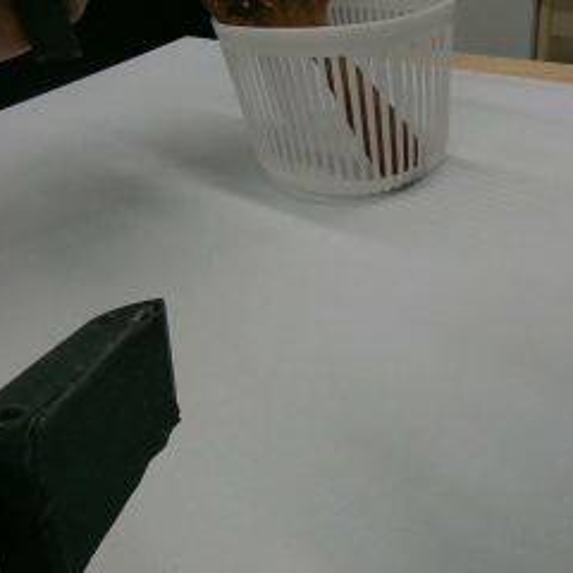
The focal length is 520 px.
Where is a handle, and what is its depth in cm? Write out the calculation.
Pixel: (364, 113)
Edges: (342, 57), (404, 170)
Size in the image = √((404 − 342)² + (170 − 57)²) = 129 px
Actual size ≈ 7.0 cm
Depth = focal length × actual size / size in the image = 520 × 7.0 / 129 = 28.2 cm
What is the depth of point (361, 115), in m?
0.27
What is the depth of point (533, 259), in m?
0.24
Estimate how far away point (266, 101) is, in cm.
28.2
